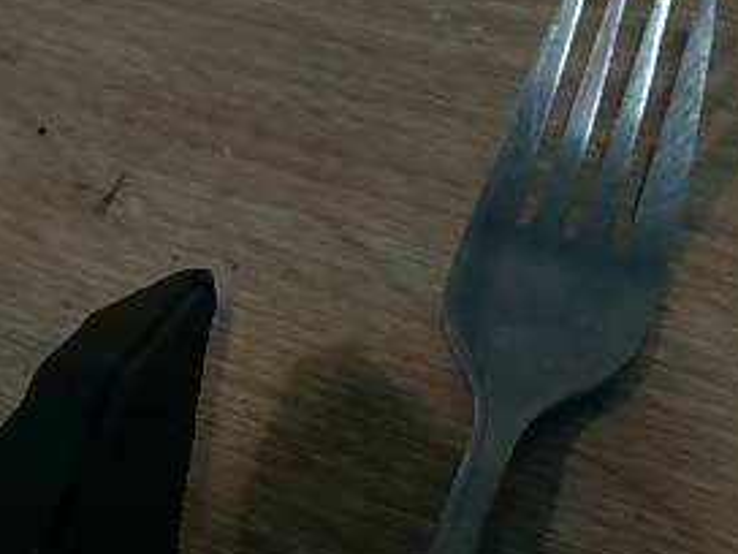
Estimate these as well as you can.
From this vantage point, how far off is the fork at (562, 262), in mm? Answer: Somewhere near 116 millimetres.
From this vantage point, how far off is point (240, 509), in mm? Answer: Somewhere near 112 millimetres.
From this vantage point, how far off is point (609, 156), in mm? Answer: Somewhere near 122 millimetres.
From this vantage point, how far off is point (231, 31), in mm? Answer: Somewhere near 135 millimetres.
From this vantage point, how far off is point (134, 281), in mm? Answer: Somewhere near 123 millimetres.
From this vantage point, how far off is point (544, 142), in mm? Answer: Somewhere near 124 millimetres.
